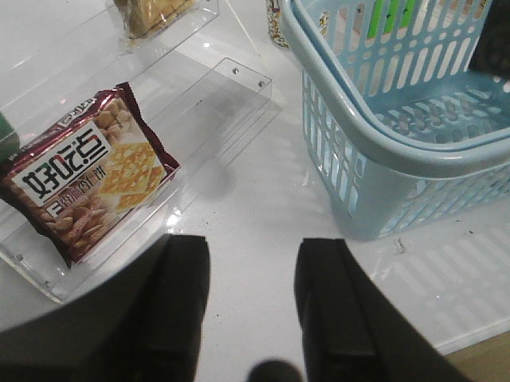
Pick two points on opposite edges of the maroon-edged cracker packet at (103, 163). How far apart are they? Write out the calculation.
True size: about 13.6 cm
Edge pixels: (29, 219), (150, 129)
Size in the image = sqrt((150 - 29)^2 + (219 - 129)^2) = 151 px
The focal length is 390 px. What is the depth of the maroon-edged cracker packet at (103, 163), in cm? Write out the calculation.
Depth = focal length * true size / size in the image = 390 * 13.6 / 151 = 35.1 cm
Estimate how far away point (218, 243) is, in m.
0.41
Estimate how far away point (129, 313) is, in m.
0.08
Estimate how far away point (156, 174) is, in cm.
41.9
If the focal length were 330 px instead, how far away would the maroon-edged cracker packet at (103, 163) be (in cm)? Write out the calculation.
Depth = focal length * true size / size in the image = 330 * 13.6 / 151 = 29.7 cm
